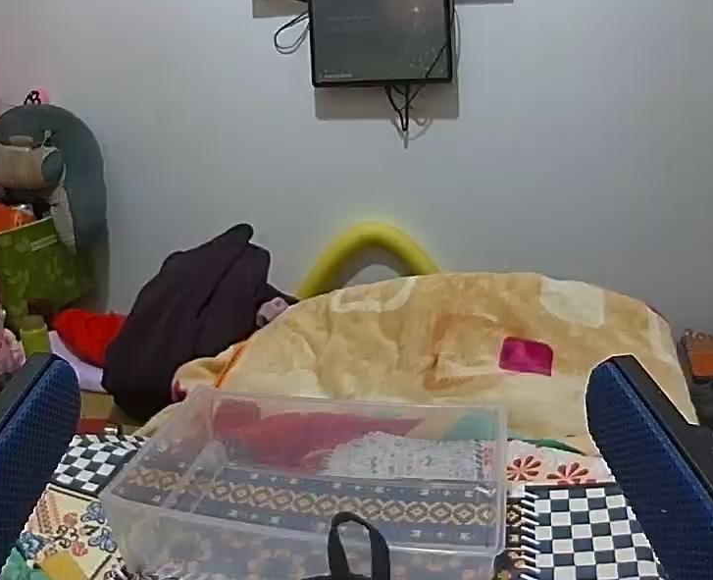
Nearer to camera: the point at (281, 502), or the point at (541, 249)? The point at (281, 502).
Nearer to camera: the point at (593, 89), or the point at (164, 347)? The point at (164, 347).
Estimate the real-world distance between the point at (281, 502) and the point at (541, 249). 142 cm.
